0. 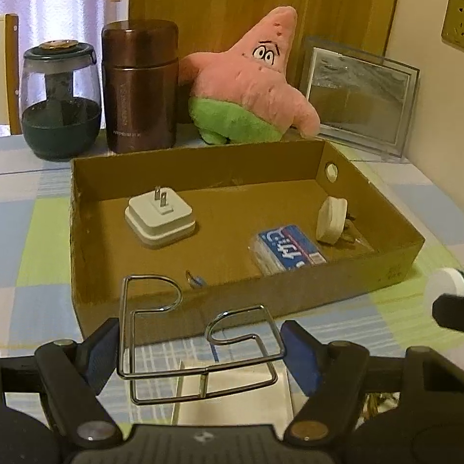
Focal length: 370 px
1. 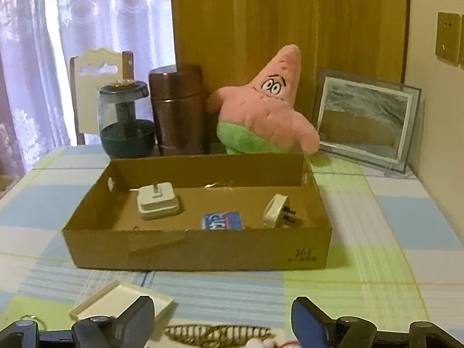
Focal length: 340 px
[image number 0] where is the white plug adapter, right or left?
Left
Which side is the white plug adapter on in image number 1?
Left
